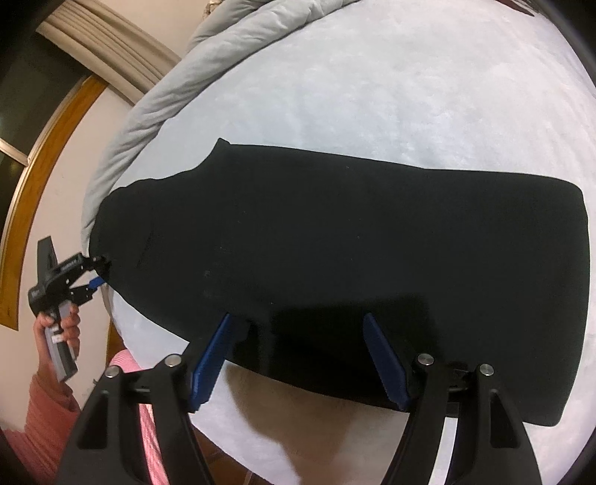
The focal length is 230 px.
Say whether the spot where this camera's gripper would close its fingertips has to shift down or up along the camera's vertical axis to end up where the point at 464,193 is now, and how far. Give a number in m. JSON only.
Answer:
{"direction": "up", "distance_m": 0.086}

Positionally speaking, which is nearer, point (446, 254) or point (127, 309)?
point (446, 254)

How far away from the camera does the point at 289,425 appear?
148 mm

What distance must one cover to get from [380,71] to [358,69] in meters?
0.04

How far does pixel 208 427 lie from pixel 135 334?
0.19 meters

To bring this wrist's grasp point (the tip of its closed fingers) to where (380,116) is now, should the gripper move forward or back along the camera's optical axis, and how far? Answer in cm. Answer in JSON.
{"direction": "forward", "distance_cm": 7.5}

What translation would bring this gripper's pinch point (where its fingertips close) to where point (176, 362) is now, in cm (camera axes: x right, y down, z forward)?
(-4.6, 0.4, -6.1)

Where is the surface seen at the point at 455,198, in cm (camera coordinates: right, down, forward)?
(12.7, -4.4, 15.1)

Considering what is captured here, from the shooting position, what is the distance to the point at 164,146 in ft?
1.41

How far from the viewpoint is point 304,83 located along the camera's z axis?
0.945 ft

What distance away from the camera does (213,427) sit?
0.17 metres

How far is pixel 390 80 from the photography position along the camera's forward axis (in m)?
0.22

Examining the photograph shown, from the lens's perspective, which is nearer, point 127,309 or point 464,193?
point 464,193

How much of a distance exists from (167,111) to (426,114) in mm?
617

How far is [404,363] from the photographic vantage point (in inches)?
2.77

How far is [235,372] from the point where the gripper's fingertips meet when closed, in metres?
0.11

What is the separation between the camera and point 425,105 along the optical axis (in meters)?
0.18

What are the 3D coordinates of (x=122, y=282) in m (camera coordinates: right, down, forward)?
(-0.278, 0.046, 0.278)

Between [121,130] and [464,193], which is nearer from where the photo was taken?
[464,193]

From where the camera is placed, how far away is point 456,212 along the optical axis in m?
0.15

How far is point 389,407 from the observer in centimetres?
12.4

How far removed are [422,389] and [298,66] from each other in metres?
0.48

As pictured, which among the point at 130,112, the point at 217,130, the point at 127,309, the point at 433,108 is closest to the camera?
the point at 433,108

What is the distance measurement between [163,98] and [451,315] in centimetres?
71.7

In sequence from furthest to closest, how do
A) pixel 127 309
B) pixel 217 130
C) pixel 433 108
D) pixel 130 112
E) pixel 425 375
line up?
pixel 130 112 > pixel 217 130 > pixel 127 309 > pixel 433 108 > pixel 425 375

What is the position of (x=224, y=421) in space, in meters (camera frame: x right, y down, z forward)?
(-0.074, 0.167, 0.172)

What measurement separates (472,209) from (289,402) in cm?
21.6
